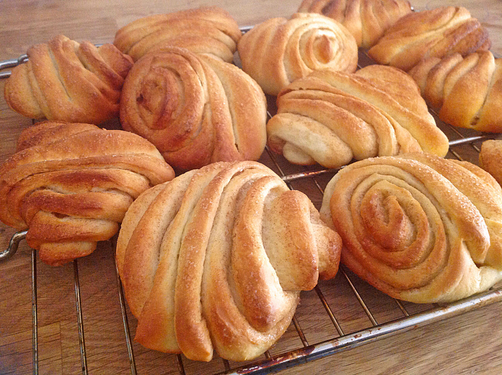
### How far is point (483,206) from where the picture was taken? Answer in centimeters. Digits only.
28.1

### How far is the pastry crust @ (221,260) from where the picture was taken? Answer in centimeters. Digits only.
25.7

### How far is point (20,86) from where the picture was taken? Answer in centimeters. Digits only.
35.0

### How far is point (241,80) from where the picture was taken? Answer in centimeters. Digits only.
34.6

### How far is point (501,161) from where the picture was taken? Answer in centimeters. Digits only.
32.2

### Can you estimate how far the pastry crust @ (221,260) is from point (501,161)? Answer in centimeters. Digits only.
16.5

